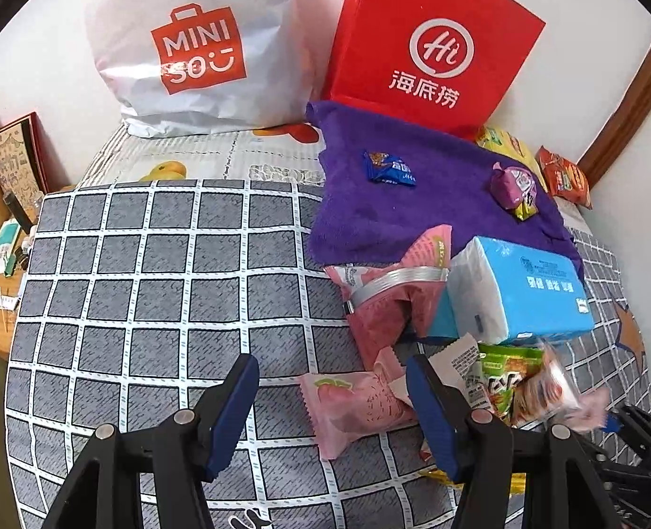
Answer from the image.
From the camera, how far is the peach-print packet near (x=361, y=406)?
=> 15.6 cm.
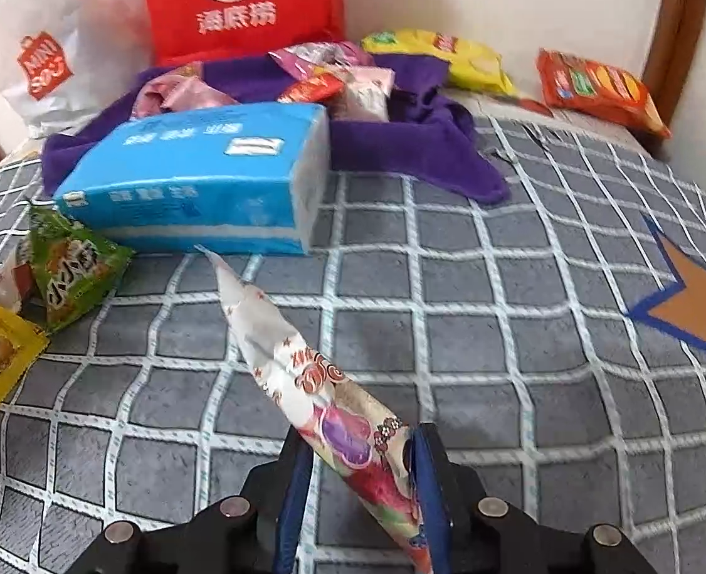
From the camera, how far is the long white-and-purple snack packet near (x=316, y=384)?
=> 10.7 cm.
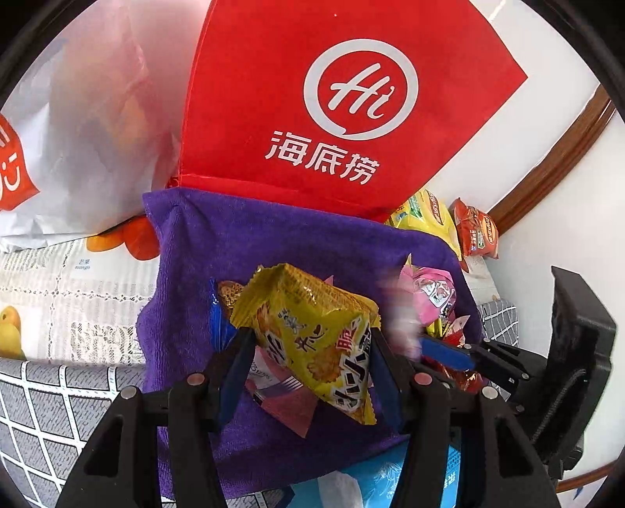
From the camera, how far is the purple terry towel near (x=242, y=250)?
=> 20.1 cm.
